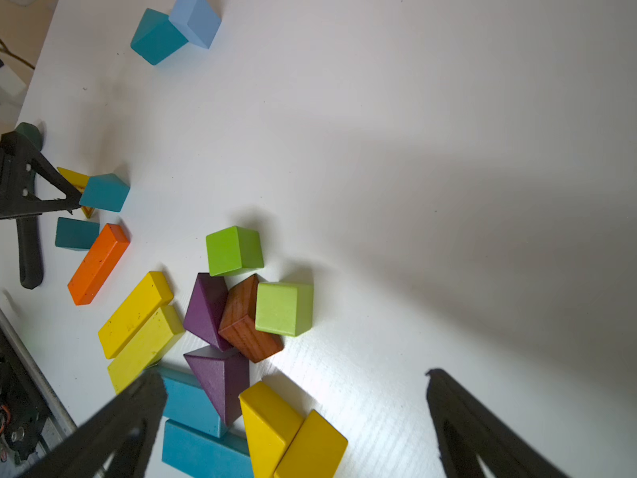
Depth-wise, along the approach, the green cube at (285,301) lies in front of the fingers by 2.9 inches.
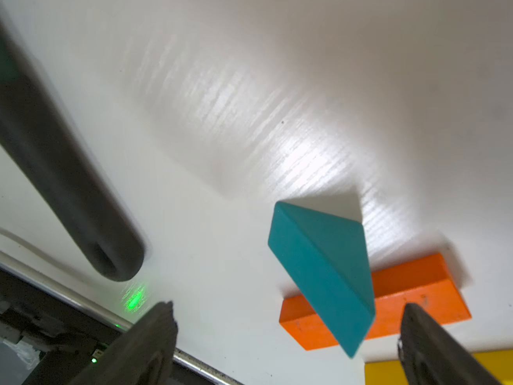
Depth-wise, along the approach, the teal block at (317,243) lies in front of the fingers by 0.7 inches.
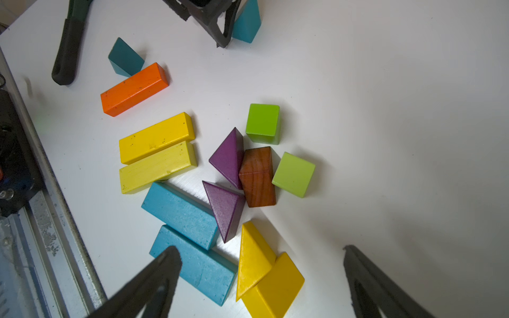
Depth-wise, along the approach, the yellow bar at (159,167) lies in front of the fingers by 4.4 inches.
